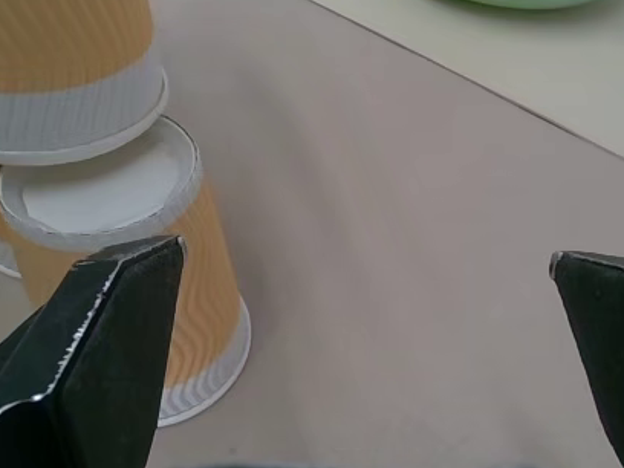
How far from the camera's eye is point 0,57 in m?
0.145

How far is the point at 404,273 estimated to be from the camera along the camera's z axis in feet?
0.811

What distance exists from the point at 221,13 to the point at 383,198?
196 mm

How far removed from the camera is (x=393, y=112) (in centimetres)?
32.2

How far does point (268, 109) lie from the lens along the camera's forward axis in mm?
322

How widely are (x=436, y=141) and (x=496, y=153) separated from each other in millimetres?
30

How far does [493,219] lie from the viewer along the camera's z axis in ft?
0.883

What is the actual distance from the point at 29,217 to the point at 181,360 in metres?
0.066

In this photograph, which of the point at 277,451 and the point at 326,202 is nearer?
the point at 277,451

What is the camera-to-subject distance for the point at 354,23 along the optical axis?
38.9 centimetres

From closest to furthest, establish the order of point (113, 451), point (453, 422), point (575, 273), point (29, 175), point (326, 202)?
point (113, 451) < point (575, 273) < point (29, 175) < point (453, 422) < point (326, 202)

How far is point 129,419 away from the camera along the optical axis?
0.246 feet

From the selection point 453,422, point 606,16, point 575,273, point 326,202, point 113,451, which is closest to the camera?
point 113,451

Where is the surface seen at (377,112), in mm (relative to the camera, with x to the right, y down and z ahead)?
(35, -65, 322)

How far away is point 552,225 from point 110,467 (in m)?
0.239

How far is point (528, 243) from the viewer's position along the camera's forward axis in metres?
0.259

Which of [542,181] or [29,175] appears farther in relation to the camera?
[542,181]

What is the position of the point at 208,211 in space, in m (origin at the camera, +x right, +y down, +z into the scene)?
(-0.030, -0.007, 0.178)

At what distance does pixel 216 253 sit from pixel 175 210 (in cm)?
2.6

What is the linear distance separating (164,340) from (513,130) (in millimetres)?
266

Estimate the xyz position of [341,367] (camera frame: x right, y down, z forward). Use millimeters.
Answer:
(11, 48, 217)

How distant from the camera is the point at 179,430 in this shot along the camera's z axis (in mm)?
200

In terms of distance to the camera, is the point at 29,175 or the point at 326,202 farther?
the point at 326,202
